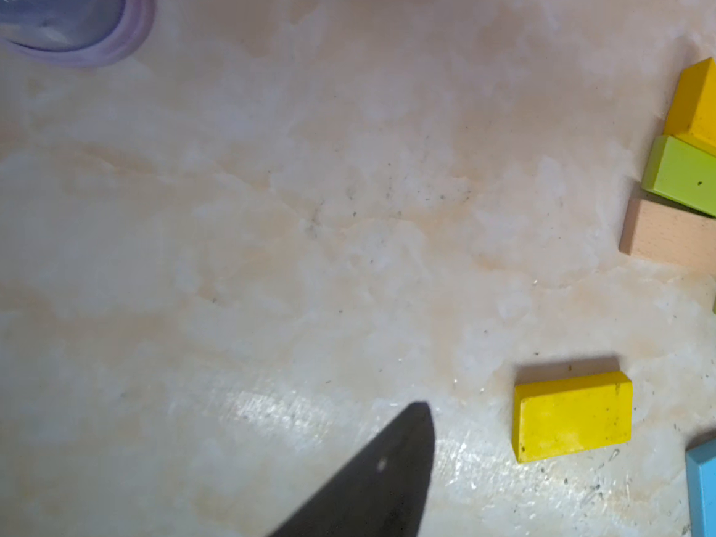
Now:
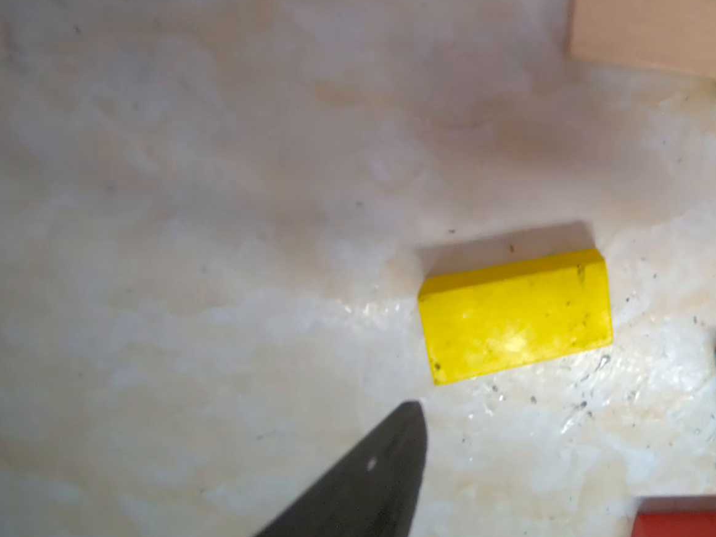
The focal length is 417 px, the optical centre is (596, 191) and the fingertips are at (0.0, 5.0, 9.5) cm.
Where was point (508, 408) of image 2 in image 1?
[549, 486]
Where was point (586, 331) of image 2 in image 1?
[615, 429]
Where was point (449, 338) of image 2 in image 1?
[534, 429]
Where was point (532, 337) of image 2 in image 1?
[582, 432]
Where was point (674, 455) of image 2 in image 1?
[652, 532]
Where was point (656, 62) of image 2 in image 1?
[673, 263]
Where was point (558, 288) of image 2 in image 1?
[603, 398]
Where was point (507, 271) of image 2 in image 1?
[573, 384]
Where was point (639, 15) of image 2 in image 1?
[666, 236]
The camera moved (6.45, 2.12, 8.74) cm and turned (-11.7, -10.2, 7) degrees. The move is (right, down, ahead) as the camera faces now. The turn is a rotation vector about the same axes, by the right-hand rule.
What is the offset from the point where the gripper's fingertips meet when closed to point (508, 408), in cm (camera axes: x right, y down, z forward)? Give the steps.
Match in image 1: (549, 486)
Lens distortion: small
Without the rotation = (549, 486) rotated by (11.7, 10.2, -7) degrees = (652, 372)
Parallax in x = 652 - 508 = 144 px
Pixels from centre = 652 - 596 = 56 px
Depth = (focal length · move right - pixels from centre · move ahead) / parallax = (417 · 6.45 - 56 · 8.74) / 144 = (2689.65 - 489.44) / 144 = 2200.21 / 144 = 15.3 cm
Right of the camera ≈ -3.3 cm
Down from the camera ≈ 7.5 cm
Offset = (right, down, depth) - fingertips = (-3.3, 7.5, 15.3) - (0.0, 5.0, 9.5) = (-3.3, 2.5, 5.8) cm
Between the fingers? no
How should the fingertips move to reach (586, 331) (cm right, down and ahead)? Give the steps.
Match in image 1: (615, 429)
Lens distortion: small
Without the rotation = (615, 429) rotated by (11.7, 10.2, -7) degrees = (708, 324)
Parallax in x = 708 - 586 = 122 px
Pixels from centre = 708 - 596 = 112 px
Depth = (focal length · move right - pixels from centre · move ahead) / parallax = (417 · 6.45 - 112 · 8.74) / 122 = (2689.65 - 978.88) / 122 = 1710.77 / 122 = 14.0 cm
Right of the camera ≈ -0.4 cm
Down from the camera ≈ 4.4 cm
Offset = (right, down, depth) - fingertips = (-0.4, 4.4, 14.0) - (0.0, 5.0, 9.5) = (-0.4, -0.6, 4.5) cm
Between the fingers? no
